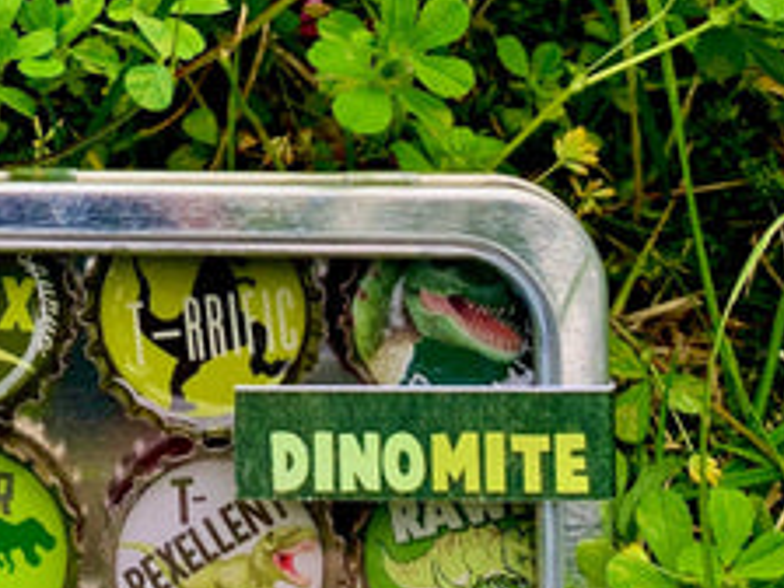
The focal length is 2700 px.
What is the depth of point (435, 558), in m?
0.405
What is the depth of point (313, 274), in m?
0.410
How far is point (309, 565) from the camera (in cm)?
40.6
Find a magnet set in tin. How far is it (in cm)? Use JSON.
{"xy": [225, 453], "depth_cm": 40.8}
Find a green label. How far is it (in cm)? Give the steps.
Location: (425, 442)
Edge pixels: (236, 442), (610, 446)
Apparent size = √((610 - 236)² + (446 - 442)²) = 374 px
Real size ≈ 5.5 cm
Distance from the camera = focal length · real size / apparent size = 2700 · 5.5 / 374 = 39.7 cm
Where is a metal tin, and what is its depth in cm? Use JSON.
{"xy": [127, 439], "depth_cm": 41.0}
